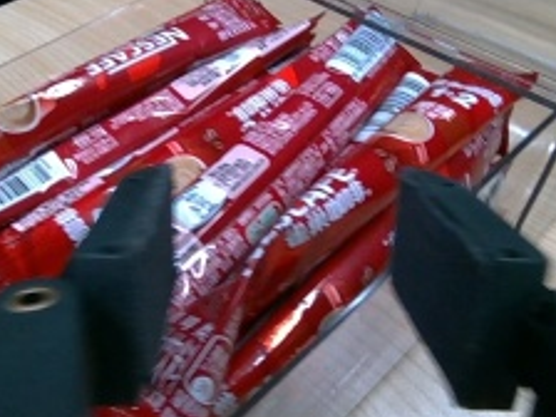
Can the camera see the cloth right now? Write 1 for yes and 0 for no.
0

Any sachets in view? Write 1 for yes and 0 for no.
1

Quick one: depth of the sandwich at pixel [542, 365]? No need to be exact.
not in frame

